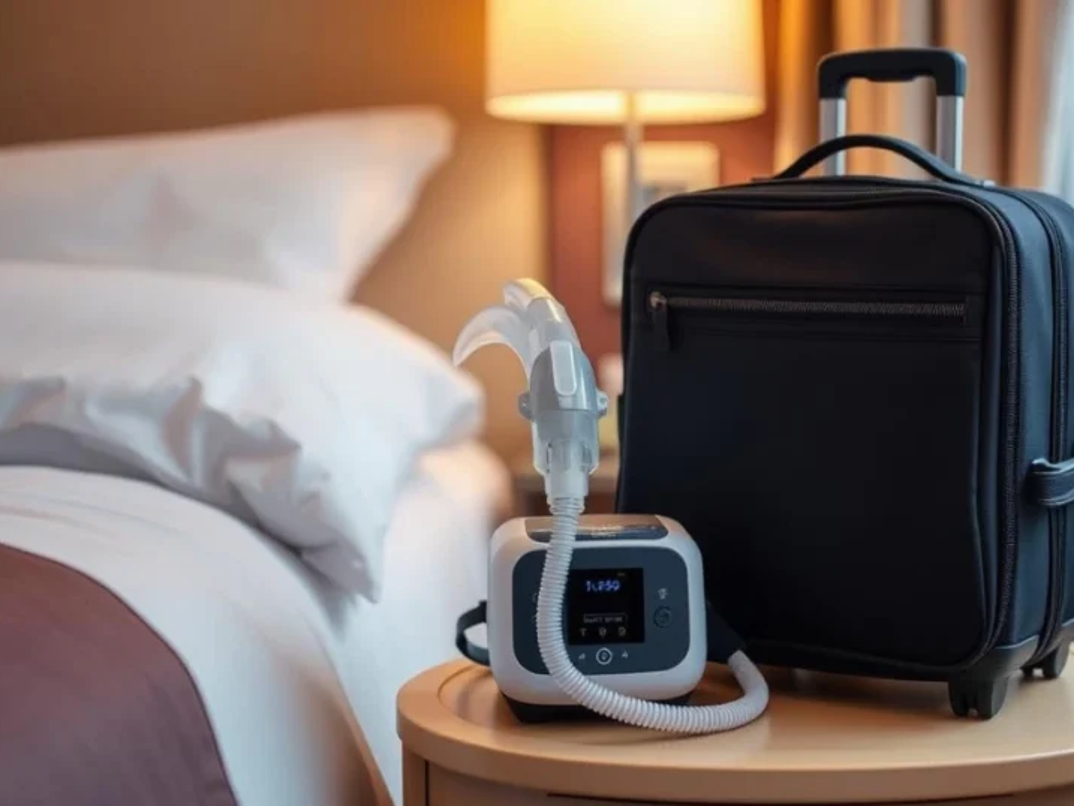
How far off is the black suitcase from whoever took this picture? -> 172 cm
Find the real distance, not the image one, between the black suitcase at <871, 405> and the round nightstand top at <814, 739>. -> 25 cm
